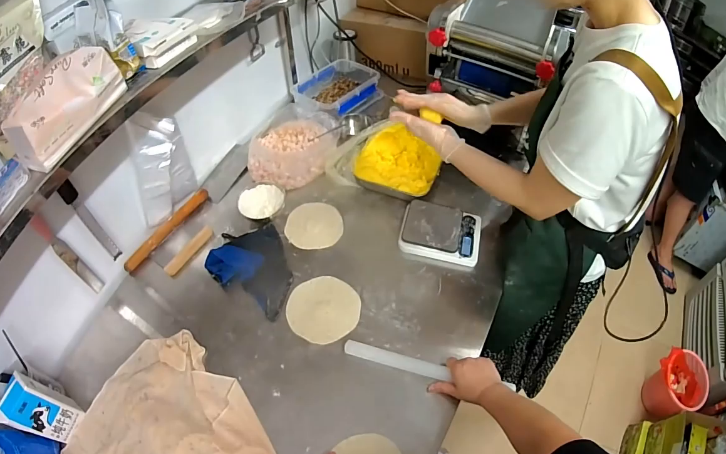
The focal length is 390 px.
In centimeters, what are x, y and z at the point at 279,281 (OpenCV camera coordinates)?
(-17.3, 11.2, 77.9)

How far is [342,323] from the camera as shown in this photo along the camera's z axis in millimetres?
731

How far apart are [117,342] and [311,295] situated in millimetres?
473

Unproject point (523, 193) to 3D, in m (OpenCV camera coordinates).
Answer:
(0.265, -0.060, 0.601)

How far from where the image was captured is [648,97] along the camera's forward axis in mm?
357

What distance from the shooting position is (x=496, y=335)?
2.916 ft

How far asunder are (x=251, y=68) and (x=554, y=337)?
1.058m

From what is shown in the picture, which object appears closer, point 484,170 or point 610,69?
point 610,69

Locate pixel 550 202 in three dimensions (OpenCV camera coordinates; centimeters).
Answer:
(30.7, -4.5, 57.8)

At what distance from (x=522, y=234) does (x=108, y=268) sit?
2.960 feet

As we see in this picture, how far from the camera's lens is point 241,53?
35.38 inches

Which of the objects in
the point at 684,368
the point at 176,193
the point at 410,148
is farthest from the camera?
the point at 684,368

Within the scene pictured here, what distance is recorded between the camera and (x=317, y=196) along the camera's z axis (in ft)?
3.121

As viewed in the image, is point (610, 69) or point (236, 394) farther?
point (236, 394)

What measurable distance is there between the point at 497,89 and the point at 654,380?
1.306 meters

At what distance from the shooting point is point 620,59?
359 mm

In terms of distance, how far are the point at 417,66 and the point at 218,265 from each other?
95.5 centimetres

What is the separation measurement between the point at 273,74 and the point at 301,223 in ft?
1.621

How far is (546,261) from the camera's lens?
0.680 m

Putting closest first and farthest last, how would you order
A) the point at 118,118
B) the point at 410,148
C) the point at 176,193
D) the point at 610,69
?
1. the point at 610,69
2. the point at 118,118
3. the point at 176,193
4. the point at 410,148

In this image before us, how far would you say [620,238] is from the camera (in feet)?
2.118

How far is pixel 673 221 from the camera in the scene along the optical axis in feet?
5.018
